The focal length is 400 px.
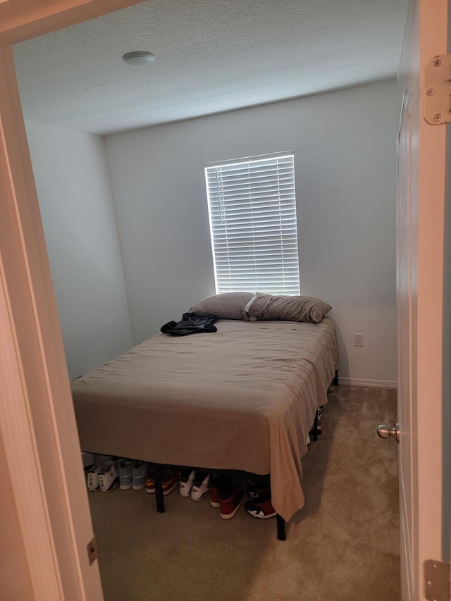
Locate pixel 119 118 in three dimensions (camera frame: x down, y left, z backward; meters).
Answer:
(-1.59, 0.92, -3.52)

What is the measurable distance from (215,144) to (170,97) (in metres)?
0.83

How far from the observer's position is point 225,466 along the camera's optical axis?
6.61ft

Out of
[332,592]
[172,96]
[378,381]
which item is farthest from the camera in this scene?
[378,381]

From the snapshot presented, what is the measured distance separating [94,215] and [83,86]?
1547 mm

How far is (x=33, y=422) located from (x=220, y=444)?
4.45 feet

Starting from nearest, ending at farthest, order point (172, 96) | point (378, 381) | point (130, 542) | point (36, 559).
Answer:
point (36, 559) < point (130, 542) < point (172, 96) < point (378, 381)

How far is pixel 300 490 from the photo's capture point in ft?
6.36

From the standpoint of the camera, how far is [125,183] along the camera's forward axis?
4227mm

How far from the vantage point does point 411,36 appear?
0.75 m

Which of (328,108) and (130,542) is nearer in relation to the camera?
(130,542)

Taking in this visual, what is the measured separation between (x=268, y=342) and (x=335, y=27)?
196 cm

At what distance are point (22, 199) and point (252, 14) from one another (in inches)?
66.9

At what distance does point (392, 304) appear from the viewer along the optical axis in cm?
345

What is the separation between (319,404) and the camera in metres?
2.66

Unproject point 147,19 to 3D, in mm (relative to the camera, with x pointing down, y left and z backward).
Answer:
(-1295, 359, -1858)

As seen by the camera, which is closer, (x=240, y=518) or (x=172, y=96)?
(x=240, y=518)

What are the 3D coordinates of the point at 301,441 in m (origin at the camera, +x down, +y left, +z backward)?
(0.75, -0.40, -2.14)

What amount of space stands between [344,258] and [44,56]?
2627 millimetres

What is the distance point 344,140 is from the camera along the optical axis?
338cm

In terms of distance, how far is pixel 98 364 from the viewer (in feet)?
13.1

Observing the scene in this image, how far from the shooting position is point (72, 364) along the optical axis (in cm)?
367

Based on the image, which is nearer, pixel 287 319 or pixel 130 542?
pixel 130 542
